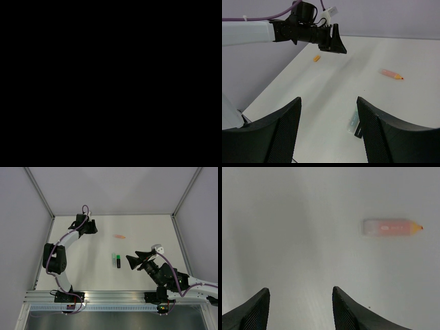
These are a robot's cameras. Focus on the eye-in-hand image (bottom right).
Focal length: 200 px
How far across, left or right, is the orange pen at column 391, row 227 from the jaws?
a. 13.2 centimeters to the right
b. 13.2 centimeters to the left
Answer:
a. 13.2 centimeters to the right
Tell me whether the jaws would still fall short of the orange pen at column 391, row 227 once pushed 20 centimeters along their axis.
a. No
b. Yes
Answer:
a. No
